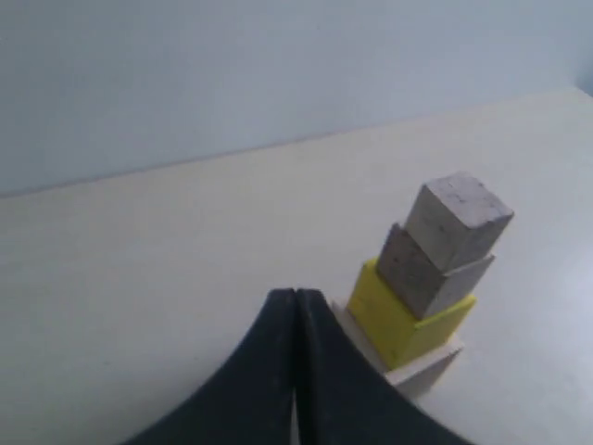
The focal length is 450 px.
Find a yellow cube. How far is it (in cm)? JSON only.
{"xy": [402, 337], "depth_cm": 32.6}
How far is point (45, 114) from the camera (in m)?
0.464
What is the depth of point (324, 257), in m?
0.525
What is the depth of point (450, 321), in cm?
34.1
